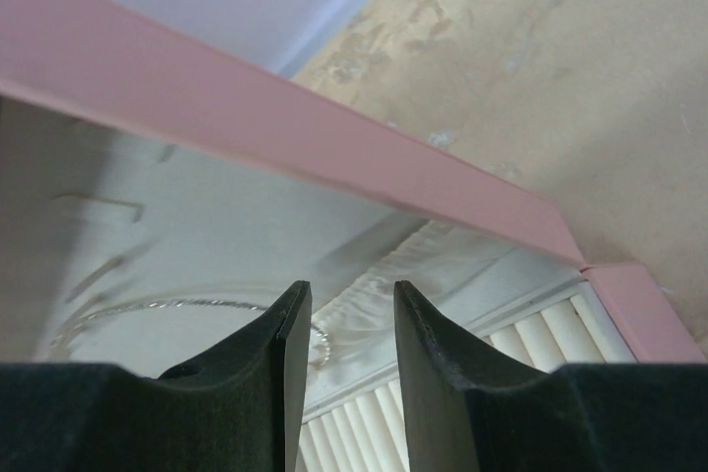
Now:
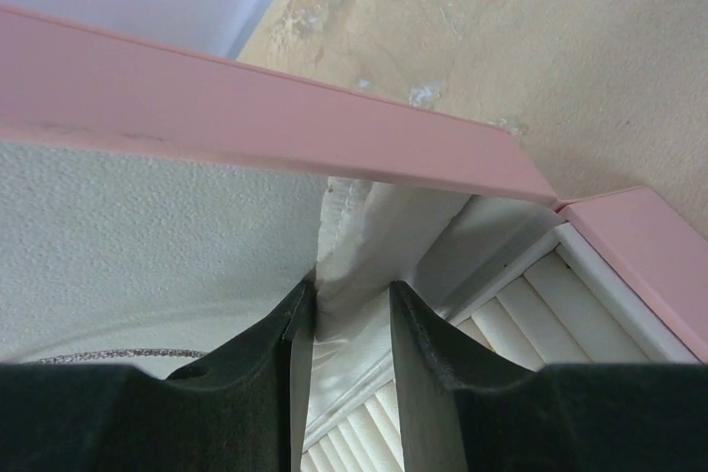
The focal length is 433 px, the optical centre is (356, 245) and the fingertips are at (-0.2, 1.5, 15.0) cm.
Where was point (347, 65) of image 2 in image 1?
[378, 109]
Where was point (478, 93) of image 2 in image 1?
[484, 143]
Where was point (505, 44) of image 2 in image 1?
[509, 108]
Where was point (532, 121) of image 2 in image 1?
[525, 168]
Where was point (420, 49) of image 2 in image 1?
[441, 104]
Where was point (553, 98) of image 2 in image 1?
[542, 152]
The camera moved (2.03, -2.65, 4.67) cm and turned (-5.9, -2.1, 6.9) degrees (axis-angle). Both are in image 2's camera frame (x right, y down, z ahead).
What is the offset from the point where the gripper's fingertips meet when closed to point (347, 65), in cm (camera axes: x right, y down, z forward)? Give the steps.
Same point in image 1: (378, 109)
Lens distortion: small
With the camera's turn undone = (378, 109) rotated by (5.9, 2.1, -6.9) degrees = (375, 55)
Disparity in x = 375 - 347 = 28 px
Pixels from centre = 375 - 356 = 19 px
Depth = (focal length * move right - pixels from centre * move ahead) / disparity = (433 * 2.03 - 19 * 4.67) / 28 = (878.99 - 88.73) / 28 = 790.26 / 28 = 28.2 cm
Right of the camera = (x - centre x) * depth / focal length = (347 - 356) * 28.2 / 433 = -0.6 cm
Down from the camera = (y - centre y) * depth / focal length = (65 - 245) * 28.2 / 433 = -11.7 cm
Offset = (right, down, depth) - fingertips = (-0.6, -11.7, 28.2) - (-0.2, 1.5, 15.0) = (-0.4, -13.2, 13.2) cm
Between the fingers? no
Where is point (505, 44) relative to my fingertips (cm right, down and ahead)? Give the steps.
Same point in image 1: (509, 108)
Lens distortion: small
With the camera's turn undone = (509, 108) rotated by (5.9, 2.1, -6.9) degrees = (512, 35)
Disparity in y = 35 - 44 = -9 px, too small to triangulate
Estimated depth ≈ 19.7 cm
Right of the camera ≈ 6.9 cm
Down from the camera ≈ -9.3 cm
Offset = (right, down, depth) - fingertips = (6.9, -9.3, 19.7) - (-0.2, 1.5, 15.0) = (7.1, -10.8, 4.7) cm
Between the fingers? no
